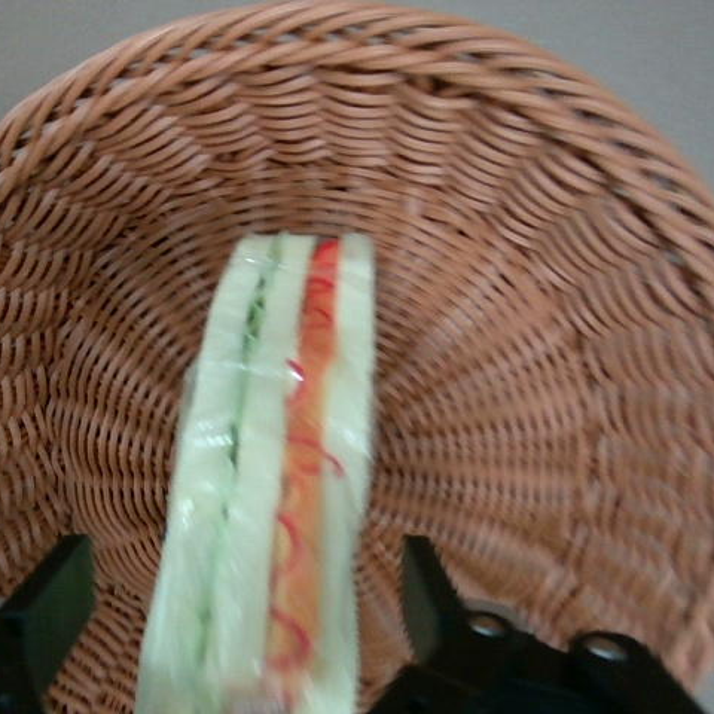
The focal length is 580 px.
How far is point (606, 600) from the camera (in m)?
0.216
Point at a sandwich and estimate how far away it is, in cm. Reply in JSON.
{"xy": [275, 493], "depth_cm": 13.9}
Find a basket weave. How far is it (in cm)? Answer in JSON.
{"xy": [530, 341], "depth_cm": 21.2}
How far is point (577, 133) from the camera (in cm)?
16.0
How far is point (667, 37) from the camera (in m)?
0.192
